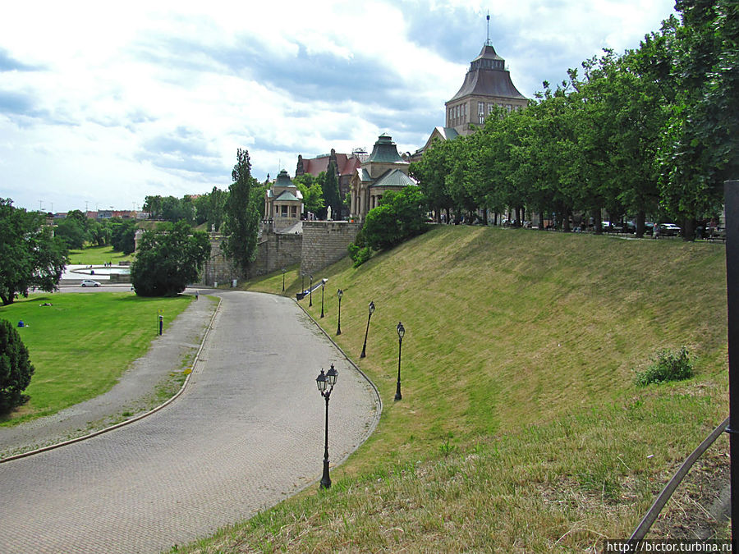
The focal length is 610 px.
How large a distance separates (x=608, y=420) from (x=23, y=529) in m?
12.3

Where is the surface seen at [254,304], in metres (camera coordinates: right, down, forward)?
(-10.72, 2.61, 57.44)

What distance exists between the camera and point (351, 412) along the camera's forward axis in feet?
73.5

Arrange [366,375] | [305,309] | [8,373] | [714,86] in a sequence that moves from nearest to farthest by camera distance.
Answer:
[714,86] → [8,373] → [366,375] → [305,309]

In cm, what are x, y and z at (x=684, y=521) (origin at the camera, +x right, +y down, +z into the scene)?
(365, 284, 711)

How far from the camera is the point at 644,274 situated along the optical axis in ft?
84.2

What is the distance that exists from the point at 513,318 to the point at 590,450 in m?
18.4

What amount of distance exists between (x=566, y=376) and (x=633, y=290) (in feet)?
22.1

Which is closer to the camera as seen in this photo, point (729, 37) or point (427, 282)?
point (729, 37)

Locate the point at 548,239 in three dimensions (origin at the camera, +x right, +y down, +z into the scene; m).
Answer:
(11.31, -2.38, 38.69)

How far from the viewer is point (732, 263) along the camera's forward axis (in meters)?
4.89

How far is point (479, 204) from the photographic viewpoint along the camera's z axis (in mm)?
55562

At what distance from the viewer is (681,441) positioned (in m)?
9.46

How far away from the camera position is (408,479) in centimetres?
1162

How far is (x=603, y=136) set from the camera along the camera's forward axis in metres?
31.7

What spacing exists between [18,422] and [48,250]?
52.9 metres

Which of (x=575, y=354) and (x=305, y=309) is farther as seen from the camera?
(x=305, y=309)

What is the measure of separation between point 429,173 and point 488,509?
59.8m

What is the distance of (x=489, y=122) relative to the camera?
54719 mm

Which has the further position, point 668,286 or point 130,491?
point 668,286

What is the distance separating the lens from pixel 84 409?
864 inches

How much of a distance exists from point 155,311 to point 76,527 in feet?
132

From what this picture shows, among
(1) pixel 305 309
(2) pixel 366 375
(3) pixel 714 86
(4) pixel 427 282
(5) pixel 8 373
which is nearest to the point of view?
(3) pixel 714 86
